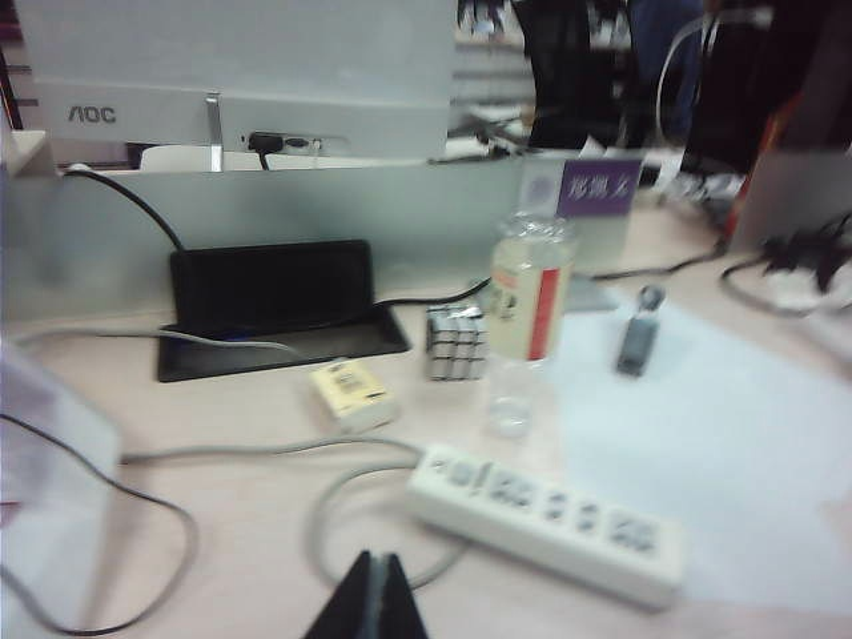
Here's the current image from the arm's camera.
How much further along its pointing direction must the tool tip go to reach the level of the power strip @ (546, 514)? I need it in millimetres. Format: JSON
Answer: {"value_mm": 244}
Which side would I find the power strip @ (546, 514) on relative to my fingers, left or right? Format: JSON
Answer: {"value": "right"}
